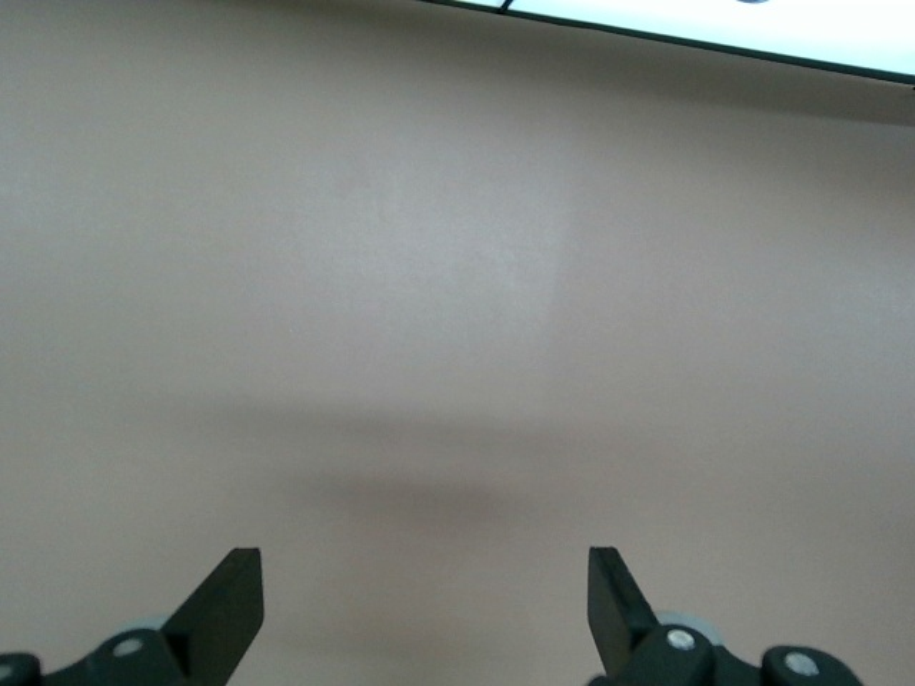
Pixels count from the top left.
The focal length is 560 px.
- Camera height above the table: 58.5cm
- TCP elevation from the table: 42.7cm
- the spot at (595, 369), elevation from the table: 0.0cm
